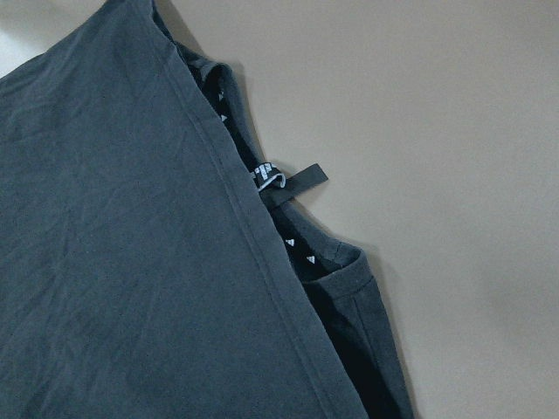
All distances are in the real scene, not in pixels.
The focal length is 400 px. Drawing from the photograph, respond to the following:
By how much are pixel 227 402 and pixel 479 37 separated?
28.3 cm

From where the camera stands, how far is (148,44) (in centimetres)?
35.5

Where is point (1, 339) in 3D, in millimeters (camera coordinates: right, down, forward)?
(-228, 107, 328)

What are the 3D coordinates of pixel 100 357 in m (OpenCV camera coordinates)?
(-0.131, 0.109, 0.293)

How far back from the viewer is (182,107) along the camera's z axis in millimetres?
323

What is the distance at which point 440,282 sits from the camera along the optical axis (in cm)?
23.2

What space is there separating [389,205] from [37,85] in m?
0.35

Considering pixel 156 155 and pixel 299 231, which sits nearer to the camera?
pixel 299 231

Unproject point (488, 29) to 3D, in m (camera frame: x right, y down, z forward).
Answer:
(0.135, -0.117, 0.262)

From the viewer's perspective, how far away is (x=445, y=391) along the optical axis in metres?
0.22

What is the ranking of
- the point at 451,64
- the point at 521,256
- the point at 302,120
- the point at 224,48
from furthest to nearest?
1. the point at 224,48
2. the point at 302,120
3. the point at 451,64
4. the point at 521,256

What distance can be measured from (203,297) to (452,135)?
0.633ft

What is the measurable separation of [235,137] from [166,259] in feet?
0.34

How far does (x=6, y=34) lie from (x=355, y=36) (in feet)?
1.40

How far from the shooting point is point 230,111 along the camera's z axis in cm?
31.8

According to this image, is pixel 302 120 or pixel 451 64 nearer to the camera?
pixel 451 64

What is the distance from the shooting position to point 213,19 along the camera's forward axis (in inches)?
14.08

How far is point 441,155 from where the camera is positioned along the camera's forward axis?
0.25 metres

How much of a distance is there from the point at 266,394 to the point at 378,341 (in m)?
0.07

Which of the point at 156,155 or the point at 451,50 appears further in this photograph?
the point at 156,155

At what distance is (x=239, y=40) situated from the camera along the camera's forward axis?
0.34 meters

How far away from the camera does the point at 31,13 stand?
1.530ft

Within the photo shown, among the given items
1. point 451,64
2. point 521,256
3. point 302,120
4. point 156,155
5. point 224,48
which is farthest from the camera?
point 224,48
